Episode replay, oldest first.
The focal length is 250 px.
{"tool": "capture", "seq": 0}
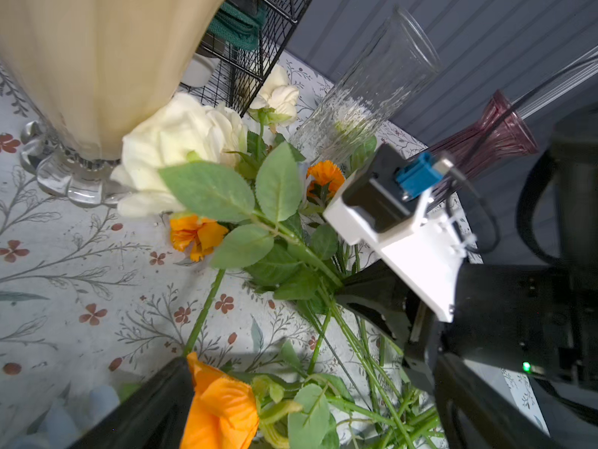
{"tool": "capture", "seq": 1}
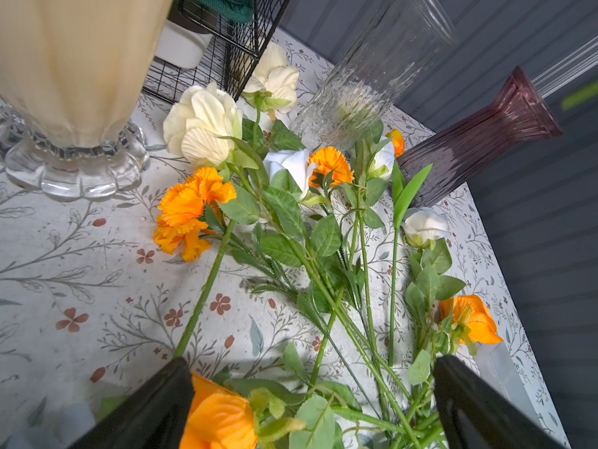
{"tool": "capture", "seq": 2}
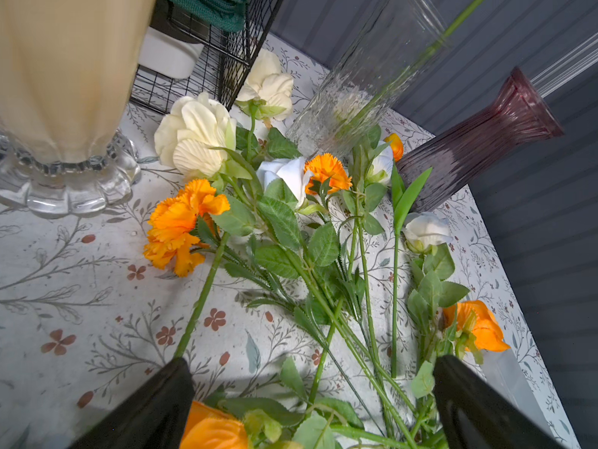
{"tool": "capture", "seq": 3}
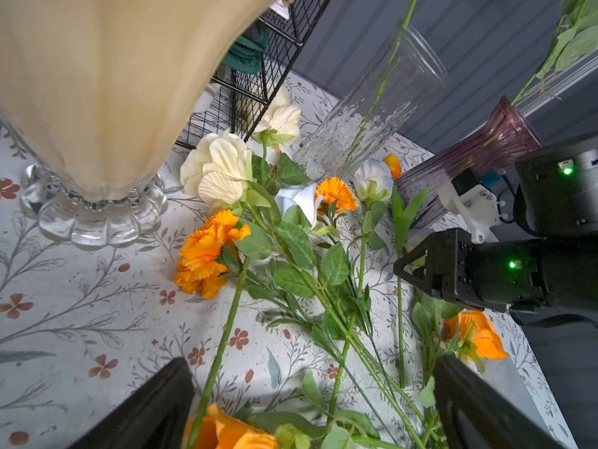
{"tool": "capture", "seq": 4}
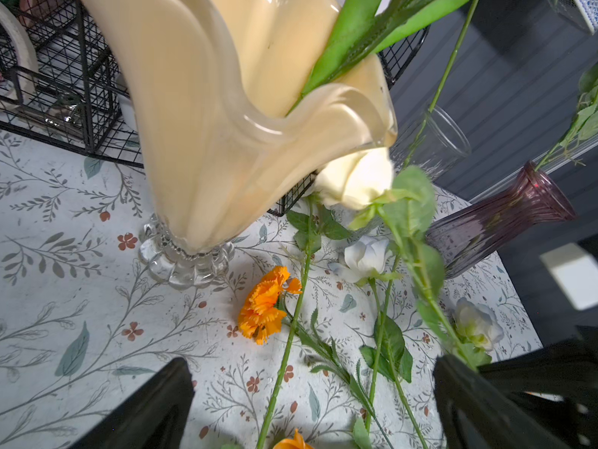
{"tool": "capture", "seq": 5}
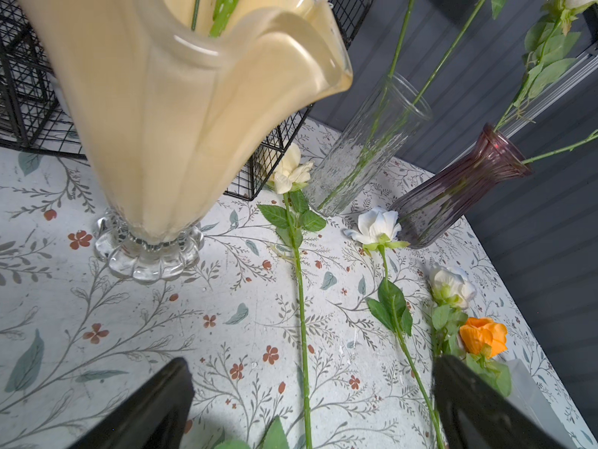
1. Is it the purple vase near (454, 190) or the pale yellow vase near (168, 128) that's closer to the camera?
The pale yellow vase
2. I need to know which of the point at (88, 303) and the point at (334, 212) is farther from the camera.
The point at (334, 212)
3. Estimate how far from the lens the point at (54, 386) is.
177 mm
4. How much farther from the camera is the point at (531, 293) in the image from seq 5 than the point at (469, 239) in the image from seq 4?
179 mm
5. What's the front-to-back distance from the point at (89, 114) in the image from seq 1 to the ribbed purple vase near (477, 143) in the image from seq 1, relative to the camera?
195 mm
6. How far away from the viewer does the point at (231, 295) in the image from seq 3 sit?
237 mm
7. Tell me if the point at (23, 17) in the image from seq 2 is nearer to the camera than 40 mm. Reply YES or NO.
NO
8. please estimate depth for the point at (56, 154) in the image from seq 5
255 mm
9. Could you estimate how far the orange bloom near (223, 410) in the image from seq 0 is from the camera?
147 mm
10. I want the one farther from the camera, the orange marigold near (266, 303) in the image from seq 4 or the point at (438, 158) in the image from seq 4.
The point at (438, 158) in the image from seq 4
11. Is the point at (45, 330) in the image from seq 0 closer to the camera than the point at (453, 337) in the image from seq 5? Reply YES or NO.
YES
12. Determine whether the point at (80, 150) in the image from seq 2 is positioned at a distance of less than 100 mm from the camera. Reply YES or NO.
NO
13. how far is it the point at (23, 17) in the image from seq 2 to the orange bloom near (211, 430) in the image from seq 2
177 mm
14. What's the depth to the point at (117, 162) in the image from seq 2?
202 mm
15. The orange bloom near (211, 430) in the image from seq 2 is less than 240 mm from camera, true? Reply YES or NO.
YES
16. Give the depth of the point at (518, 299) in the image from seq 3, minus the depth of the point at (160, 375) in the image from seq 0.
128 mm
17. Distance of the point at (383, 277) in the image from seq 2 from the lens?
338 mm
